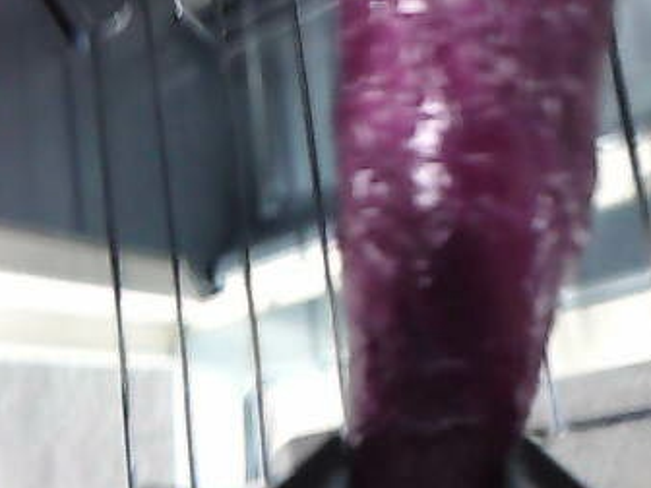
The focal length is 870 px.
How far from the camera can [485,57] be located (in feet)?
0.307

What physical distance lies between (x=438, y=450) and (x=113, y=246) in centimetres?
14.0

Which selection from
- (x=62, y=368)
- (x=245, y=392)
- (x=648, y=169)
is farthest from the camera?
(x=62, y=368)

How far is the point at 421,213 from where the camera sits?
99 millimetres

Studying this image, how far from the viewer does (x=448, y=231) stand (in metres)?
0.099

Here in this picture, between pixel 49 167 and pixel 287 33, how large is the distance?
0.091m

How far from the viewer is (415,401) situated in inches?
4.23

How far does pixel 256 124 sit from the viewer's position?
0.915ft

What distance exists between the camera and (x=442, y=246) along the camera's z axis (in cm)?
10.0

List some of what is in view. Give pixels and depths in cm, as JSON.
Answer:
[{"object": "dark purple eggplant", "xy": [465, 155], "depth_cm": 9.7}]

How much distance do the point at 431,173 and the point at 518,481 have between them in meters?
0.043

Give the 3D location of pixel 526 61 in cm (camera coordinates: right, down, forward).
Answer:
(2.2, -2.0, 9.4)

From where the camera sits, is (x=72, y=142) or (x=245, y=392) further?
(x=245, y=392)

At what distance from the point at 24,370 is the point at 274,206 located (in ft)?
0.555

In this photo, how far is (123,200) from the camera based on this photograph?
0.237m

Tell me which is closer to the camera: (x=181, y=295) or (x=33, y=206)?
(x=33, y=206)

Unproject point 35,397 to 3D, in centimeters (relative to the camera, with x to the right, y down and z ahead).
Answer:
(-11.7, 6.3, 37.2)

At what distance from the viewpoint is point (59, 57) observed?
23.9cm
